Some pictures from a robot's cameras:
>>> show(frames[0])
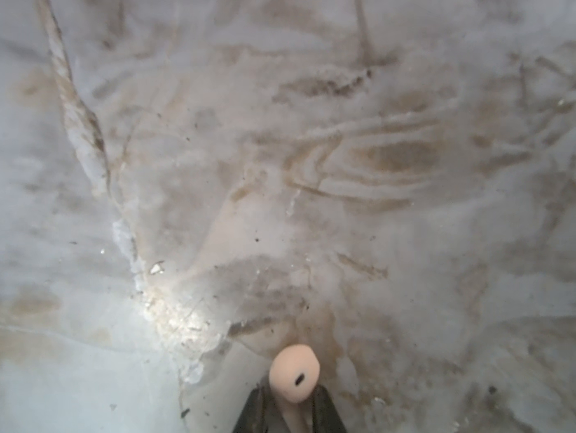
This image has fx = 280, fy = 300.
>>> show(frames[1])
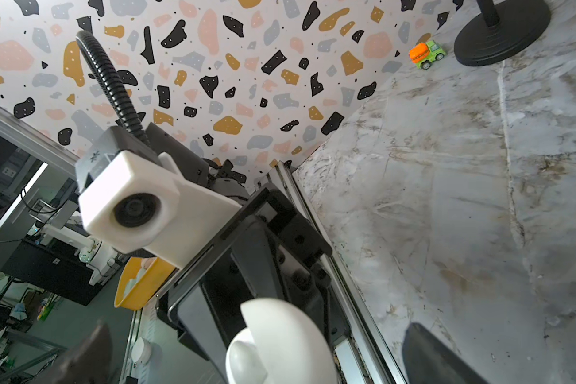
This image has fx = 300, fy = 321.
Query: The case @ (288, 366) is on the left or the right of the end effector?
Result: Right.
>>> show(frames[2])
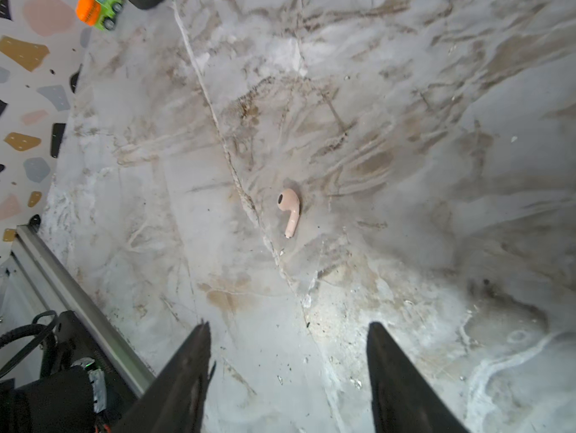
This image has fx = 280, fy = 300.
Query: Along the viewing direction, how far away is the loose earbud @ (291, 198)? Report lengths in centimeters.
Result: About 20.2 cm.
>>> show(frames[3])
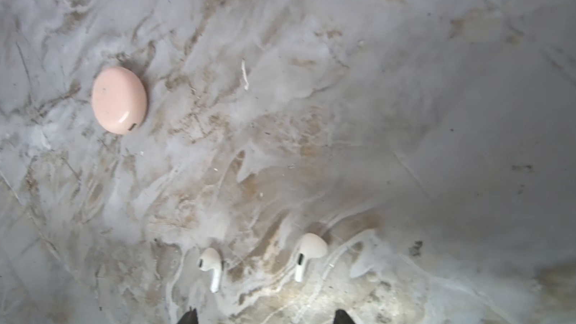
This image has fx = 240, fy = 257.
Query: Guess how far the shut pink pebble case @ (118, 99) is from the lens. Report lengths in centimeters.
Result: About 18.9 cm.
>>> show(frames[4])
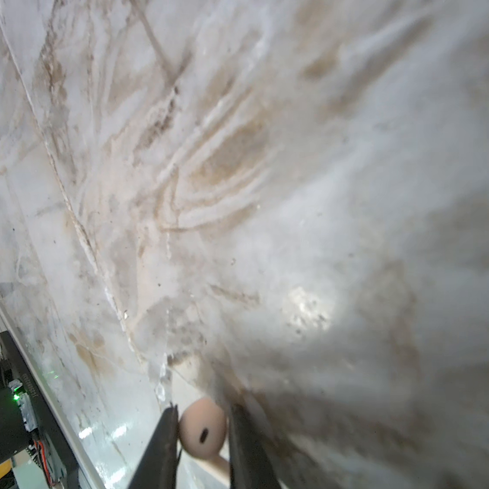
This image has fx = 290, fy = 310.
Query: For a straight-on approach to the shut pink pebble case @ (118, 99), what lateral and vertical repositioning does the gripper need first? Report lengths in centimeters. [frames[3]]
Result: Left 11.2 cm; up 5.9 cm.
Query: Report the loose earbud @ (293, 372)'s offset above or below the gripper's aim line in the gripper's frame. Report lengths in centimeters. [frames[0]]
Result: Up 1.2 cm.
